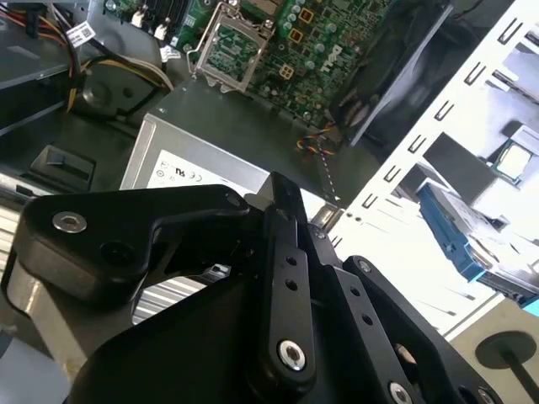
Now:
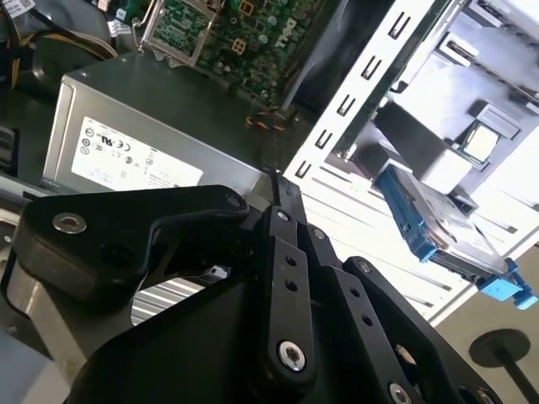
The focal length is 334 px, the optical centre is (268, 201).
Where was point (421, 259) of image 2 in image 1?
[469, 280]
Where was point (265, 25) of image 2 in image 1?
[312, 51]
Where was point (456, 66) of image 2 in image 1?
[493, 89]
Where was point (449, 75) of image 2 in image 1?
[486, 97]
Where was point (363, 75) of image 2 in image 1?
[435, 117]
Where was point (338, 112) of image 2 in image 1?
[409, 150]
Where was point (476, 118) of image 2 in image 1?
[509, 138]
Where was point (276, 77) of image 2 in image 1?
[320, 101]
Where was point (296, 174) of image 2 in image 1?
[363, 205]
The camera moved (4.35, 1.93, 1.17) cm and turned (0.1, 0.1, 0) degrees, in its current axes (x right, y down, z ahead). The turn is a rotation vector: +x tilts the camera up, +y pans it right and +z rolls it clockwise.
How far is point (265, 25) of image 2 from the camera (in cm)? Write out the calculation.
In image 1: (312, 51)
Lens distortion: small
With the camera's turn undone = (312, 51) rotated by (-0.1, -0.1, 0) degrees = (311, 52)
Parallax in x = 311 - 265 = 46 px
Pixels from centre = 311 - 268 = 43 px
Depth = (focal length × move right - pixels from centre × move ahead) / parallax = (334 × 4.35 - 43 × 1.17) / 46 = (1452.9 - 50.31) / 46 = 1402.59 / 46 = 30.5 cm
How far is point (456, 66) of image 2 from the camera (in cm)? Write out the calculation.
In image 1: (493, 89)
Lens distortion: small
With the camera's turn undone = (493, 89) rotated by (-0.1, -0.1, 0) degrees = (492, 90)
Parallax in x = 492 - 456 = 36 px
Pixels from centre = 492 - 268 = 224 px
Depth = (focal length × move right - pixels from centre × move ahead) / parallax = (334 × 4.35 - 224 × 1.17) / 36 = (1452.9 - 262.08) / 36 = 1190.82 / 36 = 33.1 cm
